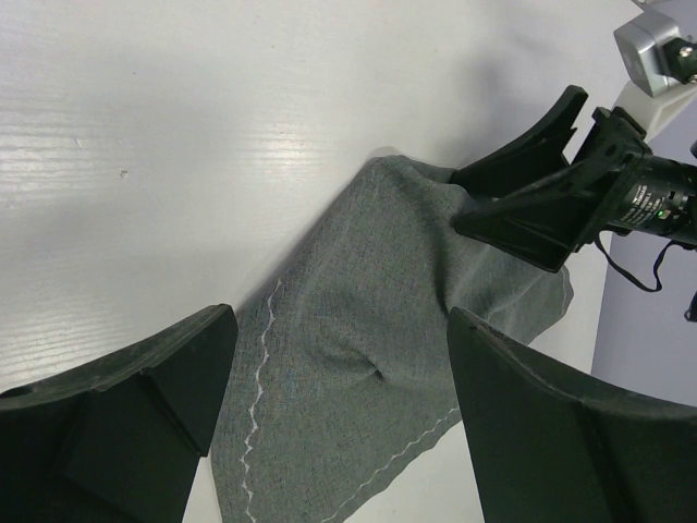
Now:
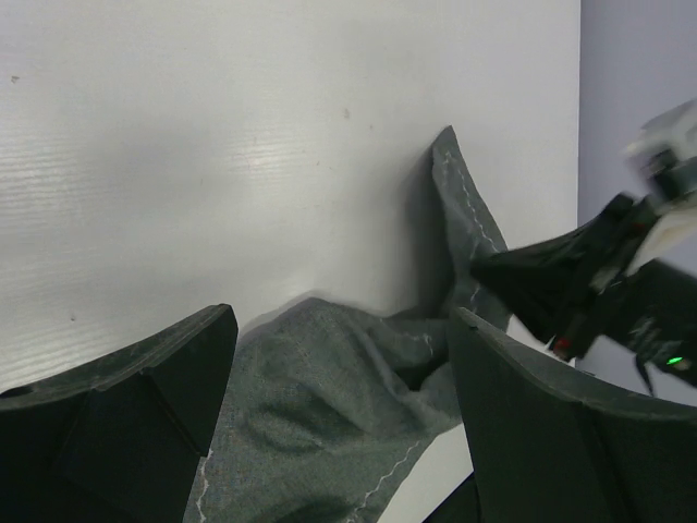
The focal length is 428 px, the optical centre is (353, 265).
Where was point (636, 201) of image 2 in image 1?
moved
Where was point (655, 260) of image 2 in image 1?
moved
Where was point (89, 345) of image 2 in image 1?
hidden
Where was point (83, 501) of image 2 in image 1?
on the gripper
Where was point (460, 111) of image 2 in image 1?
hidden
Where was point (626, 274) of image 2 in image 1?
moved
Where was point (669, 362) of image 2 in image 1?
moved
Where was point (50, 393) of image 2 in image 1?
on the gripper
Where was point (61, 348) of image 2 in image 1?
hidden
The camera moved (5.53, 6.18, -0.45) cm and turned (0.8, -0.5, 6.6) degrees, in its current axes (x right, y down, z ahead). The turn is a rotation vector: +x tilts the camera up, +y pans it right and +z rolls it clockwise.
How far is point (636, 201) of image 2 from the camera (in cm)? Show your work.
In image 1: it moved, so can't triangulate
Estimated depth ≈ 24.5 cm
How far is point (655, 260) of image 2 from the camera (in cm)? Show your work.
In image 1: it moved, so can't triangulate
Estimated depth ≈ 24.1 cm
